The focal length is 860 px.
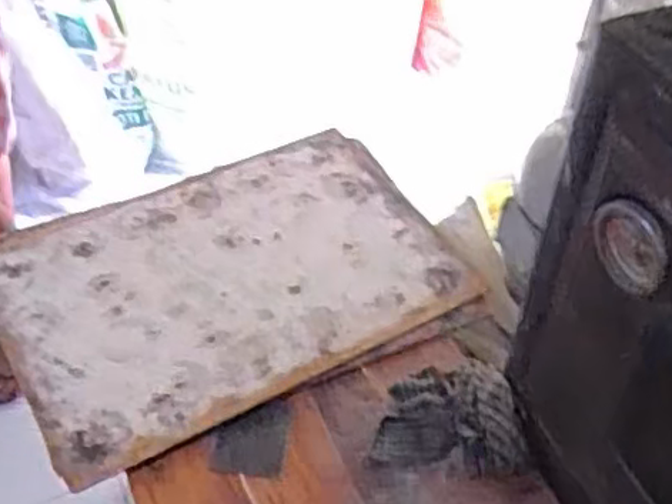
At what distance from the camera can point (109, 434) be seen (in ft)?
3.302

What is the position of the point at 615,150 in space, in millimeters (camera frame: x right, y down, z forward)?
(230, -83, 706)

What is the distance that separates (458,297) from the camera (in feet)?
3.744

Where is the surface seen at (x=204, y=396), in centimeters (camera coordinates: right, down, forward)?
(-16.0, 17.6, 104.6)

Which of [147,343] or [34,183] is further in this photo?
[34,183]

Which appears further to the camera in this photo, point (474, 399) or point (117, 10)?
point (117, 10)

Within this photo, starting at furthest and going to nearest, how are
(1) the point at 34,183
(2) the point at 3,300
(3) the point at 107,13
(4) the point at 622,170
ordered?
(1) the point at 34,183, (3) the point at 107,13, (2) the point at 3,300, (4) the point at 622,170

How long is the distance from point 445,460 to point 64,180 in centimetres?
134.8

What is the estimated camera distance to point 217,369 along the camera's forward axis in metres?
1.073

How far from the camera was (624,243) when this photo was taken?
2.276 ft

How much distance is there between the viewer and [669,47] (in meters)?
0.667

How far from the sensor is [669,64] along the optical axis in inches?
26.23

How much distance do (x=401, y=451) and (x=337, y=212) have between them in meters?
0.388

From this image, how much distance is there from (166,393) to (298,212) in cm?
34.1

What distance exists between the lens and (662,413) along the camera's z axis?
0.779 meters

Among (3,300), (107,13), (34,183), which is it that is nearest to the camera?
(3,300)

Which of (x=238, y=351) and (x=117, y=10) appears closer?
(x=238, y=351)

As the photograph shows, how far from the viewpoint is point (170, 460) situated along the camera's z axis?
3.219ft

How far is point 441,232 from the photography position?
1.224 meters

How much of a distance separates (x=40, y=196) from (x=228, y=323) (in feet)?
3.607

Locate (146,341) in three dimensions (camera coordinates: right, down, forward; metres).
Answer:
(-0.243, 0.115, 1.098)

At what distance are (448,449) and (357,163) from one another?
498 mm

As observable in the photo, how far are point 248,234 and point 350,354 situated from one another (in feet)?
0.806
